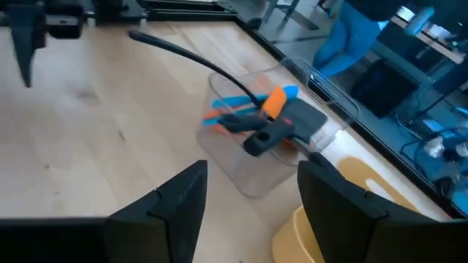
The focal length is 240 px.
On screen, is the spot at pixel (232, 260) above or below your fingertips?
Below.

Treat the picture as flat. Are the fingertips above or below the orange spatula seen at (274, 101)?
Below.

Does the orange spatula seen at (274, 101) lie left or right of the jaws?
Right.

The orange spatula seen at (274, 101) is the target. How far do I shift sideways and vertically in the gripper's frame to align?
Right by 60 millimetres / down by 42 millimetres.

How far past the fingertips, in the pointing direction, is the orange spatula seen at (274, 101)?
307 millimetres.

